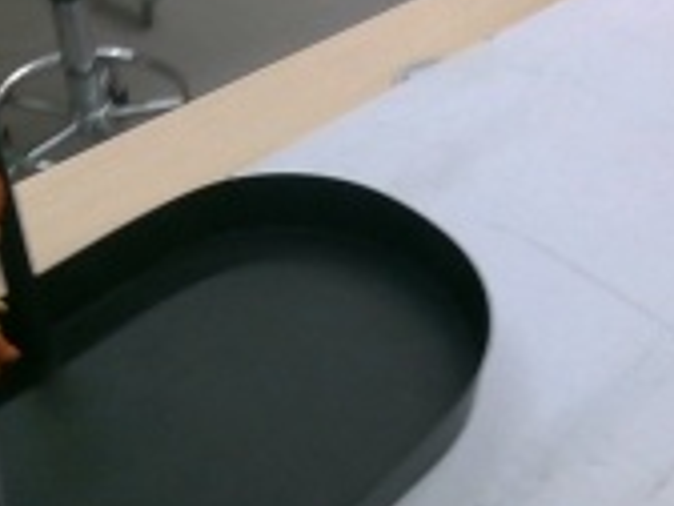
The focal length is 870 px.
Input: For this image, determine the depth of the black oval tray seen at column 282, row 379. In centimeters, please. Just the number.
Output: 33.9
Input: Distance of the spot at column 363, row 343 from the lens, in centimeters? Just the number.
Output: 35.5
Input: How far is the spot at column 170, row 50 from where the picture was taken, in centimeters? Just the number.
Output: 173.4
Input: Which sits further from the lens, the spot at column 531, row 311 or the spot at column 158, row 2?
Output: spot at column 158, row 2
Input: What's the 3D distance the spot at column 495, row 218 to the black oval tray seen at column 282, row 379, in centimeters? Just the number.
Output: 13.9
